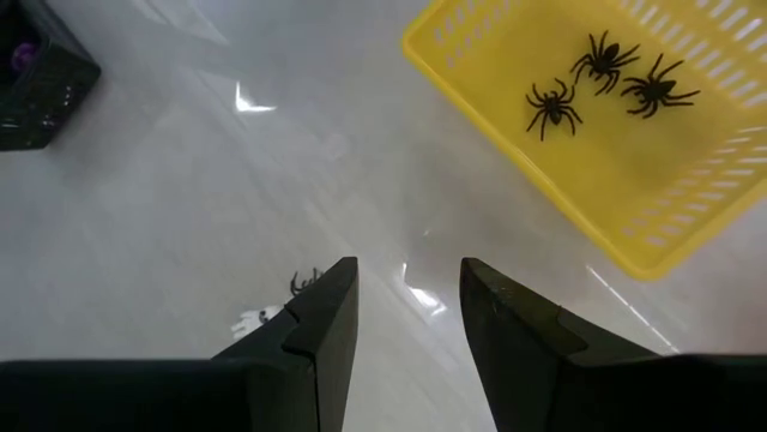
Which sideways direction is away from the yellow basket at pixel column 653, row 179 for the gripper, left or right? Left.
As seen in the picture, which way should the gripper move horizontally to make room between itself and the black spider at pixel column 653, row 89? Left.
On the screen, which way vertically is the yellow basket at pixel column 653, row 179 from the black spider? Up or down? Down.
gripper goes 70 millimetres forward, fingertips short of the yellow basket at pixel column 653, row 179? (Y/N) Y.
